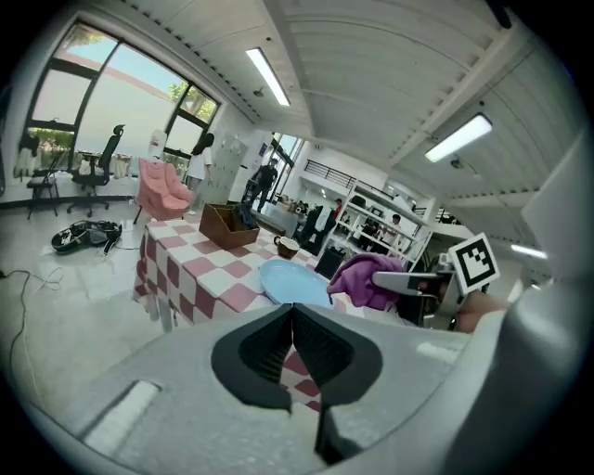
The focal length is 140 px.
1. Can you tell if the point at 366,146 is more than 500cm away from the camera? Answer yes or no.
no
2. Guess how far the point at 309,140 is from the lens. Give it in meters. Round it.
About 3.16m from the camera.
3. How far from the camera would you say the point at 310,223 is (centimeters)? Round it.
It's about 234cm away.
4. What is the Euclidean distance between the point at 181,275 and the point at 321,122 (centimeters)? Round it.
Around 347cm.
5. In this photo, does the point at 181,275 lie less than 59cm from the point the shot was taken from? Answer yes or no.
yes
